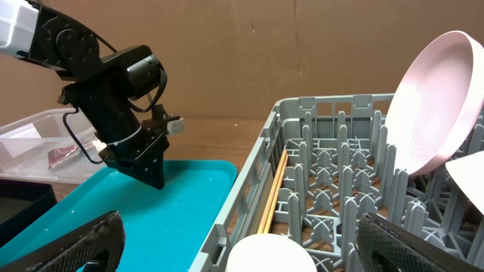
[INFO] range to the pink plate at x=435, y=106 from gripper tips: 33.2cm.
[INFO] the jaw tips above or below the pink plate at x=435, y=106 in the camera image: Below.
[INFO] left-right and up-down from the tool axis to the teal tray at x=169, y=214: 11.0cm left, 19.6cm down.
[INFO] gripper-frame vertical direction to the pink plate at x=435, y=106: Down.
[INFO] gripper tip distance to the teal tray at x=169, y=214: 31.4cm.
